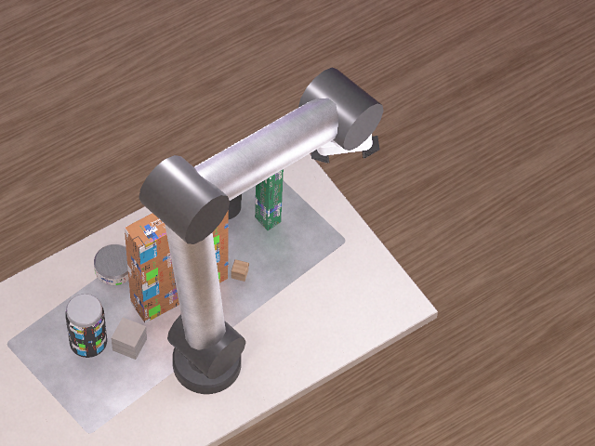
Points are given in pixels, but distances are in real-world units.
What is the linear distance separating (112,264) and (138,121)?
51.49 inches

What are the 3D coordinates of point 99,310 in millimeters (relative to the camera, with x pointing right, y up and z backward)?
(-393, -174, -3629)

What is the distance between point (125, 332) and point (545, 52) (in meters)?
1.996

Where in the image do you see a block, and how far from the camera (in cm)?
(240,270), 381.4 cm

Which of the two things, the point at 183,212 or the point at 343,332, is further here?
the point at 343,332

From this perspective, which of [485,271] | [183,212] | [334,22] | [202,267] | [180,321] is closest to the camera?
[183,212]

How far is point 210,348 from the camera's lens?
3579mm

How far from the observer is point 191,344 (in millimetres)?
3583

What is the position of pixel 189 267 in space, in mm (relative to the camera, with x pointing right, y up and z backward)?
(-194, -79, -3287)

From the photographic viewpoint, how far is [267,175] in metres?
3.230

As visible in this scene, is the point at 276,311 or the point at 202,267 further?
the point at 276,311

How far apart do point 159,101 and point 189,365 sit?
61.28 inches

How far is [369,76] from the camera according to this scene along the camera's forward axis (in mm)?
5172

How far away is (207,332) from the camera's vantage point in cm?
352.1

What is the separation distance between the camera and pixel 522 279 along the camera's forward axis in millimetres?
4824

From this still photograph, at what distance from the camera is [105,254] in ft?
12.535

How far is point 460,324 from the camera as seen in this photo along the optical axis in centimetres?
474.3

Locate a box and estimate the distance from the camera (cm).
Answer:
(270, 201), 381.3 cm

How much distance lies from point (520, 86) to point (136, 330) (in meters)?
1.850
